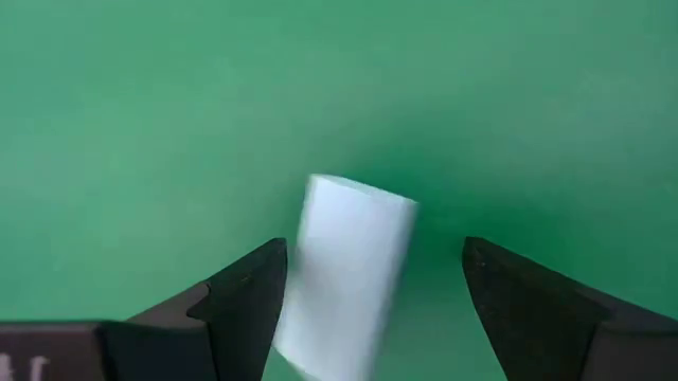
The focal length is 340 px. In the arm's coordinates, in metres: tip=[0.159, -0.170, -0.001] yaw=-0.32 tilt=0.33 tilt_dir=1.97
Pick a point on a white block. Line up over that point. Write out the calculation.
White block: pixel (350, 259)
Spot straight below the gripper: (373, 251)
Error right in the image ≈ -0.005 m
Error up in the image ≈ 0.002 m
Image right, in the arm's axes = (cos(yaw), sin(yaw)) = (cos(-0.32), sin(-0.32)) = (0.949, -0.315)
Image up, in the arm's axes = (-sin(yaw), cos(yaw)) = (0.315, 0.949)
Move = error right * image right + error up * image up = -0.005 * (0.949, -0.315) + 0.002 * (0.315, 0.949) = (-0.004, 0.003) m
New position = tip + move = (0.159, -0.170) + (-0.004, 0.003) = (0.155, -0.167) m
Distance to move = sqrt((-0.004)^2 + 0.003^2) = 0.005 m
Lined up before moving (within 0.02 m)? 0.005 < 0.02, so yes
